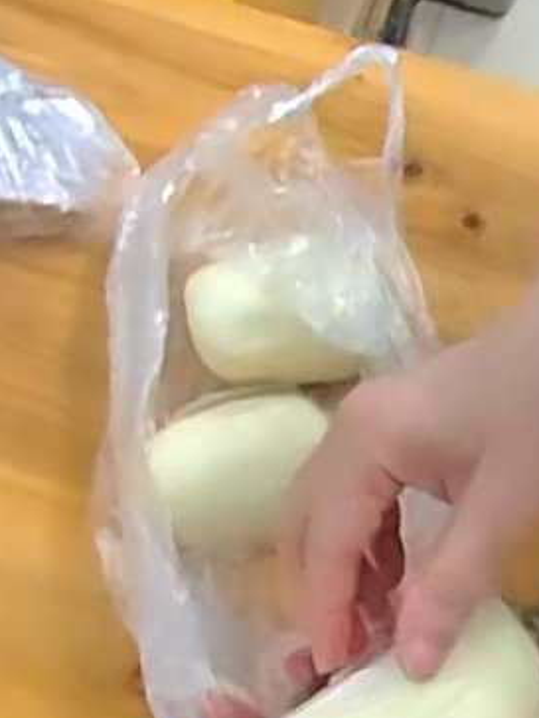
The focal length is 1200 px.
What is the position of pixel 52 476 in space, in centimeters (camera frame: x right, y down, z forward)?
(-11.1, 5.9, 63.5)

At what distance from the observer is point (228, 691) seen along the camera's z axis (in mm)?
431

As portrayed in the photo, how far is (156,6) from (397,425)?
0.40 m

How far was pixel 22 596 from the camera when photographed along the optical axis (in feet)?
2.05

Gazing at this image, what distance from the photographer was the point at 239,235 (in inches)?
24.06

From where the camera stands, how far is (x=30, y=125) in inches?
24.26

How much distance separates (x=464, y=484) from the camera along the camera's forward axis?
360 mm

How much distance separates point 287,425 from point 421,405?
0.23m

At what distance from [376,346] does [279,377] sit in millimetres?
72

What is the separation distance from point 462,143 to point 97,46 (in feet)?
0.71

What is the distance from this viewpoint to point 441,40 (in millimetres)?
1441

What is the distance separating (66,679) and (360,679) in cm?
28.4

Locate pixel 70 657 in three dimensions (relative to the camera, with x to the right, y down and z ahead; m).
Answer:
(-0.097, 0.145, 0.619)

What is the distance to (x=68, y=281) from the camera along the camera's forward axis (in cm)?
65.0

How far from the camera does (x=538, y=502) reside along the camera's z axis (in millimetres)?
358

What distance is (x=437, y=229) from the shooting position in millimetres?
634

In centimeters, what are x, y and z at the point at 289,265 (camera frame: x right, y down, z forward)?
(1.0, -4.6, 58.3)

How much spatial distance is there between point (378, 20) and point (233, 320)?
0.73 m
